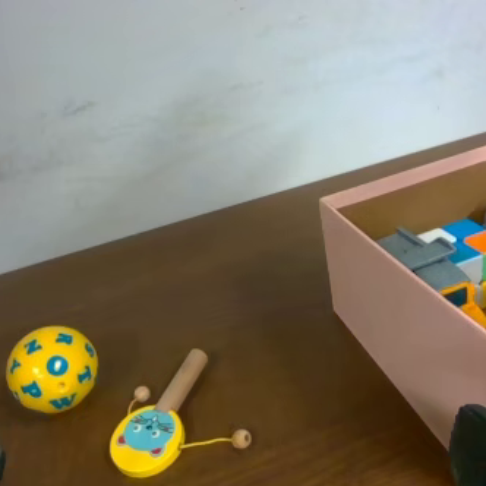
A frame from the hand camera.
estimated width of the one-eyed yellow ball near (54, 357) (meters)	0.06
